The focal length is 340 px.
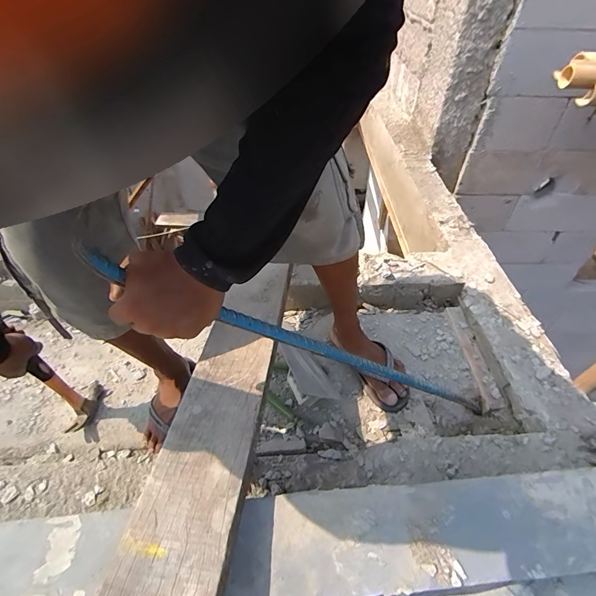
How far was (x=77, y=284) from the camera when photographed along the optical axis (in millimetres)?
457

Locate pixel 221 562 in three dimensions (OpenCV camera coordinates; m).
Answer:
(-0.081, 0.281, 0.366)

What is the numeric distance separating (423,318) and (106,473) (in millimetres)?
777

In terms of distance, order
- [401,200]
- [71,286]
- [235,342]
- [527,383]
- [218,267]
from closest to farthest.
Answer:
[218,267] < [71,286] < [235,342] < [527,383] < [401,200]

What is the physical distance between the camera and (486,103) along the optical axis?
4.068 ft

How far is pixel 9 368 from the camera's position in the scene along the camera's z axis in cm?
56.9

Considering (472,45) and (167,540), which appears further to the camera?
(472,45)

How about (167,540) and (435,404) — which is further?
(435,404)

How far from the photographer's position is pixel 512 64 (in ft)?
3.788

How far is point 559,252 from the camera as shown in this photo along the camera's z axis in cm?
168.5

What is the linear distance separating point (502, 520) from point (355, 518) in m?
0.187

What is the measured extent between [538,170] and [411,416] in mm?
1162

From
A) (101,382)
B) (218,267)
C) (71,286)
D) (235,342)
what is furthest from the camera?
(101,382)

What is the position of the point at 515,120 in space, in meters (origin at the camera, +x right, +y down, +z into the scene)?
(0.786, -0.642, 1.248)

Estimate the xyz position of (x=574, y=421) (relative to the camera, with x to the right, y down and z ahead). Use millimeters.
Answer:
(507, 226, 632)

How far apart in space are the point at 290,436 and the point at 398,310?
1.567 feet

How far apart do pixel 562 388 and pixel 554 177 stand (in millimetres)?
1151

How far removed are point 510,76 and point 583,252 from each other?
100.0 centimetres

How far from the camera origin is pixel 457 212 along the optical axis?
3.746 ft

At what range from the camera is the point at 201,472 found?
17.12 inches

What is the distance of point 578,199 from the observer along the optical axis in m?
1.470

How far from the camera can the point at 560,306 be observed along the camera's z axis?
1978 mm

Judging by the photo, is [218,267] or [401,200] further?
[401,200]
